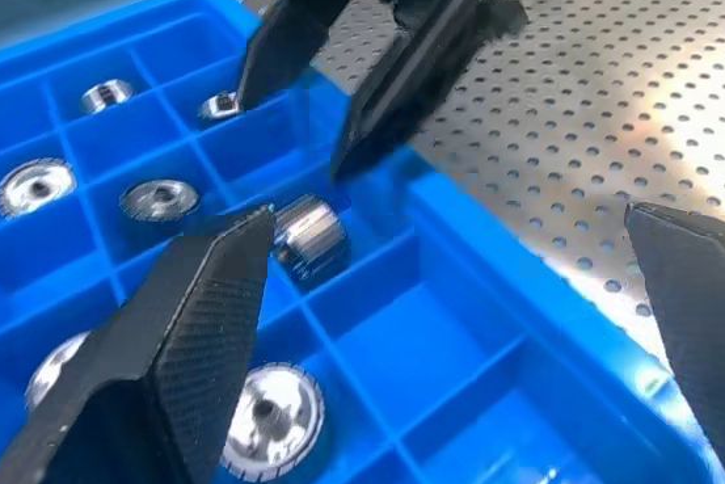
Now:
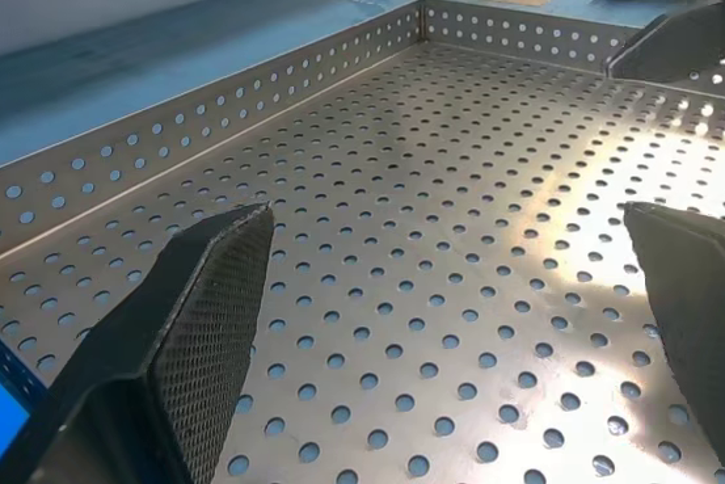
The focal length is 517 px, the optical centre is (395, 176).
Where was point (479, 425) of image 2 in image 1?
[529, 147]
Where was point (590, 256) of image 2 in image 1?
[649, 79]
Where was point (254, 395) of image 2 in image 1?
hidden
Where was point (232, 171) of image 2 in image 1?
out of view
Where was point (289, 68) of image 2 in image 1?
out of view
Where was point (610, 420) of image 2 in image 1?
[609, 160]
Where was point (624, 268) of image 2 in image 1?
[670, 90]
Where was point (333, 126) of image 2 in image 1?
out of view
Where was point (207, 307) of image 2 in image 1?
on the gripper
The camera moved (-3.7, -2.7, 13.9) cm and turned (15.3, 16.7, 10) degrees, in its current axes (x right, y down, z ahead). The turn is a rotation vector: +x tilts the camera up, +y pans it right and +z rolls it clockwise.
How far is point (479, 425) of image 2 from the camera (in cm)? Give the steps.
In image 1: (529, 147)
Lens distortion: small
Without the rotation = (529, 147) rotated by (-15.3, -16.7, -10) degrees = (381, 276)
Parallax in y = 276 - 425 = -149 px
Pixels from centre = 276 - 176 = 100 px
Depth = (focal length * move down - pixels from centre * move ahead) / parallax = (517 * (-2.7) - 100 * 13.9) / (-149) = (-1395.9 - 1390) / (-149) = -2785.9 / (-149) = 18.7 cm
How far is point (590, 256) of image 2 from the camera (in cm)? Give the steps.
In image 1: (649, 79)
Lens distortion: small
Without the rotation = (649, 79) rotated by (-15.3, -16.7, -10) degrees = (471, 195)
Parallax in x = 471 - 590 = -119 px
Pixels from centre = 471 - 395 = 76 px
Depth = (focal length * move right - pixels from centre * move ahead) / parallax = (517 * (-3.7) - 76 * 13.9) / (-119) = (-1912.9 - 1056.4) / (-119) = -2969.3 / (-119) = 25.0 cm
